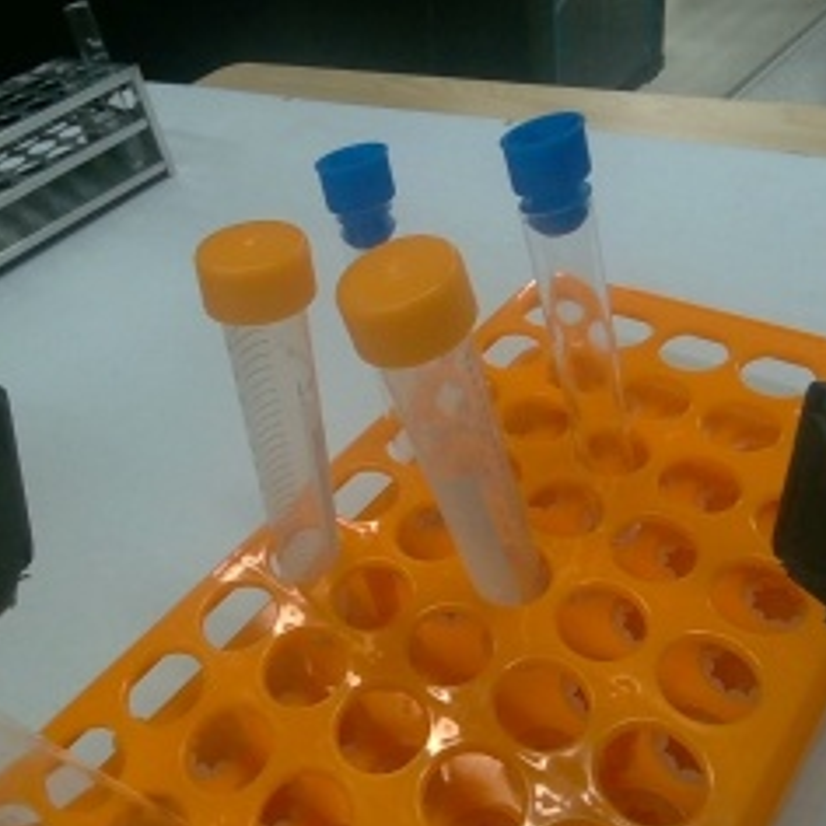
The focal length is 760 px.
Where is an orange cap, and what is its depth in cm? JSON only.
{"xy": [404, 295], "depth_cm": 11.3}
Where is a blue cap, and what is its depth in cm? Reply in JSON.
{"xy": [544, 145], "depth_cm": 14.1}
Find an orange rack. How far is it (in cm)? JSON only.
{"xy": [358, 705], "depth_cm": 15.8}
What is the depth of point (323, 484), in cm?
16.8
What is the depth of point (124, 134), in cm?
48.3
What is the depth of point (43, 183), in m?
0.457
